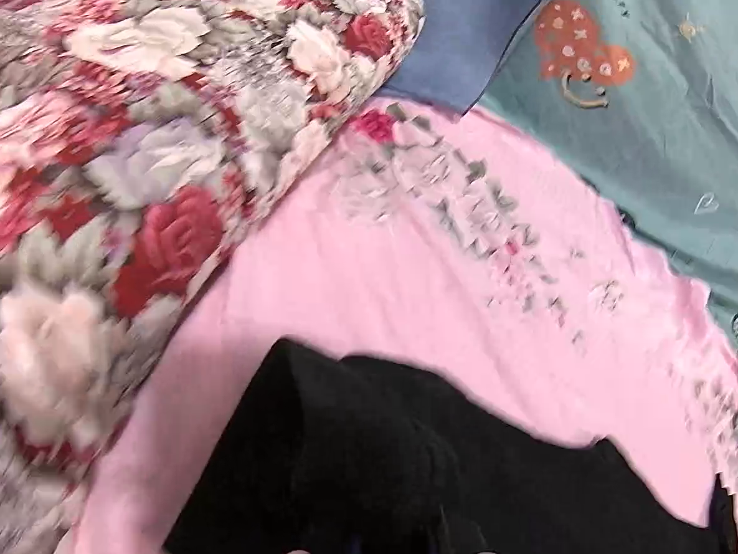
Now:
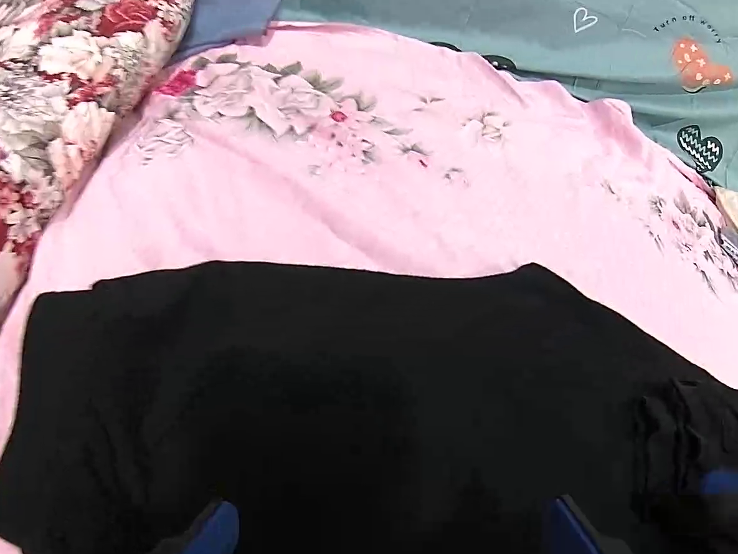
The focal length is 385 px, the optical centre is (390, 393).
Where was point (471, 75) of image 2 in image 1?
[603, 227]
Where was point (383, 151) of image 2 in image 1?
[538, 300]
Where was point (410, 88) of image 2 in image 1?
[562, 232]
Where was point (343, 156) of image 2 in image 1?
[510, 296]
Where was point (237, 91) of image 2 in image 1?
[434, 174]
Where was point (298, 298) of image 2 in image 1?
[485, 440]
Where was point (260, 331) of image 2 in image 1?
[458, 460]
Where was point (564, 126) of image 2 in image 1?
[656, 300]
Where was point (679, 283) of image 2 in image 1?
[693, 463]
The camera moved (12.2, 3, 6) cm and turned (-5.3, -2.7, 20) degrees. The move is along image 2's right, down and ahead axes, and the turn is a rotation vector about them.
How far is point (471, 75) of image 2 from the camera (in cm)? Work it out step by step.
Same point in image 1: (603, 227)
Lens distortion: too large to triangulate
Estimated depth ~ 37.0 cm
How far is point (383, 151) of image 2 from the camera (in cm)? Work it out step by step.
Same point in image 1: (538, 300)
Lens distortion: too large to triangulate
Estimated depth ~ 27.5 cm
